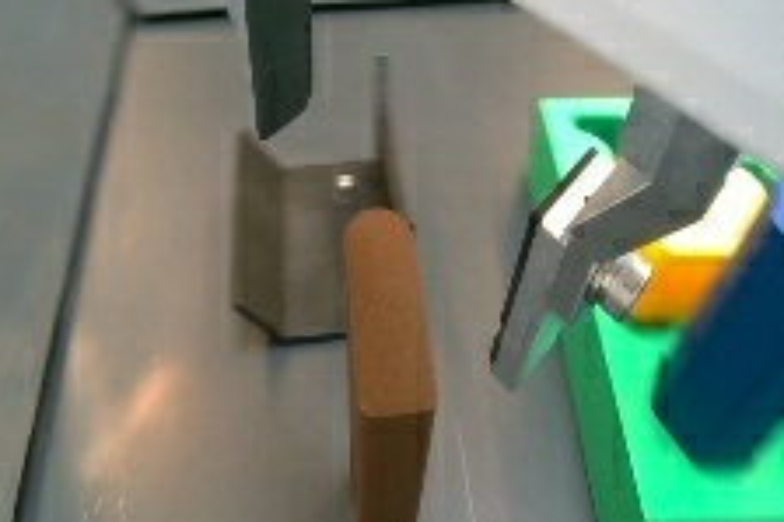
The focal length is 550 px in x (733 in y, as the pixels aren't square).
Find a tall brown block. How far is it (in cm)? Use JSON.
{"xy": [390, 355], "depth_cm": 16.8}
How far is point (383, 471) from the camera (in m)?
0.181
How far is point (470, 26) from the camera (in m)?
0.511
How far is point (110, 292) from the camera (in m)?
0.375
